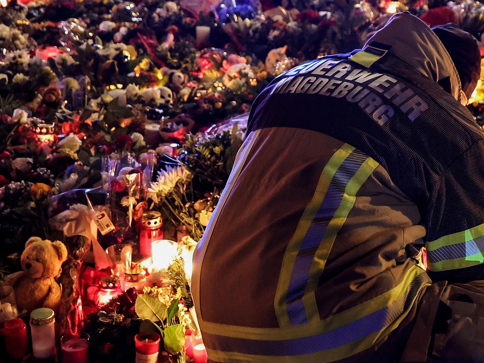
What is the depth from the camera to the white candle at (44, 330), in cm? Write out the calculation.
Edges: (42, 307), (43, 359)
Physical size across the view ~ 20.2 cm
Apparent size = sqrt((43 - 42)**2 + (359 - 307)**2) = 52 px
Focal length ~ 910 px
Depth = focal length * physical size / apparent size = 910 * 20.2 / 52 = 353.5 cm
